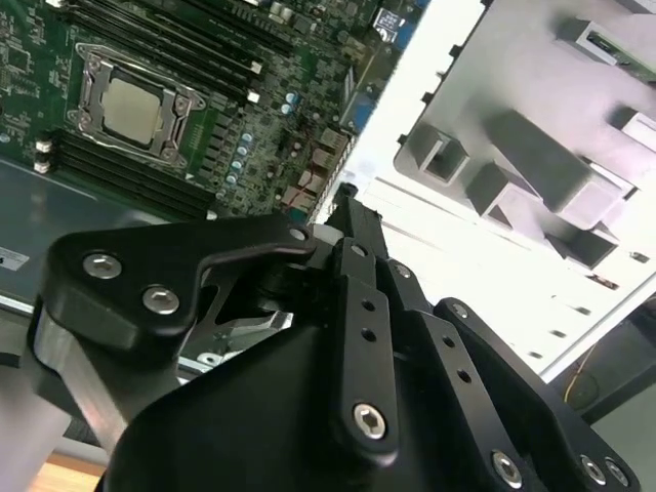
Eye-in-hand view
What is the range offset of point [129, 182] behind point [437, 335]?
Around 10.6 in deeper.
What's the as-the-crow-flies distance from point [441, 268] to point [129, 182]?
It comes to 12.4 in.
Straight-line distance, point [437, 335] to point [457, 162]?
Best guess: 10.0 in.
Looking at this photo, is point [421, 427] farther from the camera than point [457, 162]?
no
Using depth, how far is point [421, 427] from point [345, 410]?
0.8 in
